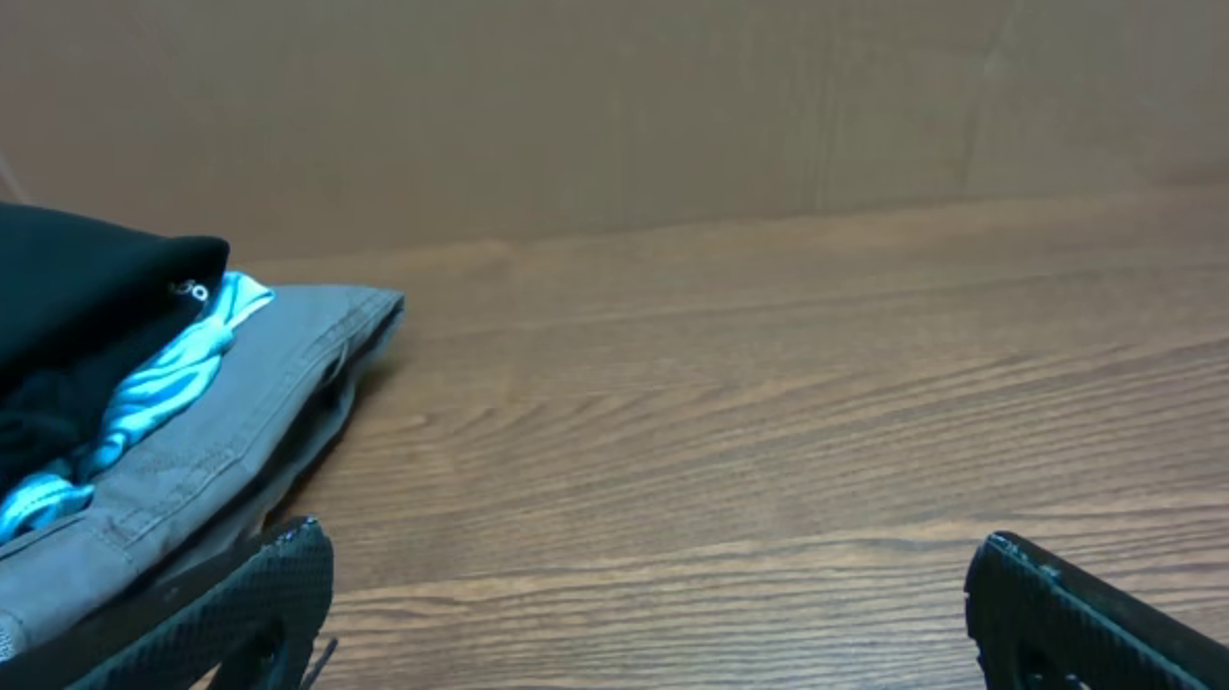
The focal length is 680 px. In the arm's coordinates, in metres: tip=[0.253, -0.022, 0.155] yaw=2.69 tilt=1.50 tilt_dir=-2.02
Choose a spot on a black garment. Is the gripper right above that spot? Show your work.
Black garment: at (88, 309)
Spot straight below the gripper: below the image
Gap right in the image ≈ -0.244 m
Gap up in the image ≈ 0.182 m
Image right, in the arm's axes = (cos(yaw), sin(yaw)) = (cos(2.69), sin(2.69)) = (-0.900, 0.436)
Image up, in the arm's axes = (-sin(yaw), cos(yaw)) = (-0.436, -0.900)
Move = gap right · image right + gap up · image up = -0.244 · (-0.900, 0.436) + 0.182 · (-0.436, -0.900) = (0.140, -0.270) m
New position = tip + move = (0.253, -0.022) + (0.140, -0.270) = (0.393, -0.292) m
Distance to move = √(0.140² + (-0.270)²) = 0.304 m
Lined up (within 0.02 m)? 0.304 ≥ 0.02, so no
